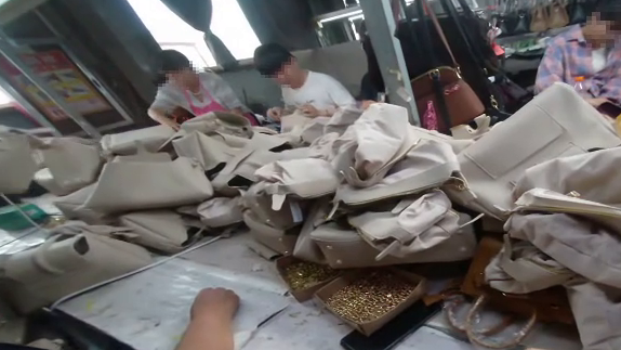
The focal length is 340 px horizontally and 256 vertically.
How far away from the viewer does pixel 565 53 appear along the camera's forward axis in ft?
4.83

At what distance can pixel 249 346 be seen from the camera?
0.57m

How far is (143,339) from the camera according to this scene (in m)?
0.70

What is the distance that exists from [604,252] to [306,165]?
1.854 feet

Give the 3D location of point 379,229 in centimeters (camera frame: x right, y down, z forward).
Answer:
(9.8, 10.3, 48.4)

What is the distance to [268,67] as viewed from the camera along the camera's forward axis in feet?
6.59

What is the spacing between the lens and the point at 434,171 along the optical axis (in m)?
0.50

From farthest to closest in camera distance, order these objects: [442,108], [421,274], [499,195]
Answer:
[442,108] > [421,274] > [499,195]

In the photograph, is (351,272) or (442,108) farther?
(442,108)

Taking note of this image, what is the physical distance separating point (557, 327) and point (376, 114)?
1.772ft

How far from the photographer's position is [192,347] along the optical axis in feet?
1.80

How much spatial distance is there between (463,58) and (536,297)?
77.8cm

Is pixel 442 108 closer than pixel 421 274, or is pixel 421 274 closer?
pixel 421 274

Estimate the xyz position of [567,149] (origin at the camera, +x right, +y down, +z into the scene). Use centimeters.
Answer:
(38.9, -6.1, 45.5)

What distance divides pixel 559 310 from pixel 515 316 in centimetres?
6.9

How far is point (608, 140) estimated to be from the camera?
0.46 meters

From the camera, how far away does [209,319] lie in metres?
0.60

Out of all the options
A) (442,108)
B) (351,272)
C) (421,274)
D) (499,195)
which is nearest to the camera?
(499,195)

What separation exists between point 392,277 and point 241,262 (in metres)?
0.43

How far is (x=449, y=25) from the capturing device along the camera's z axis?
846 millimetres

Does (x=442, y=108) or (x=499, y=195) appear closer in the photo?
(x=499, y=195)

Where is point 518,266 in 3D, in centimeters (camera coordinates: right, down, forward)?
(26.1, 15.1, 36.4)

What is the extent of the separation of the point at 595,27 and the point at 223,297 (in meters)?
1.91
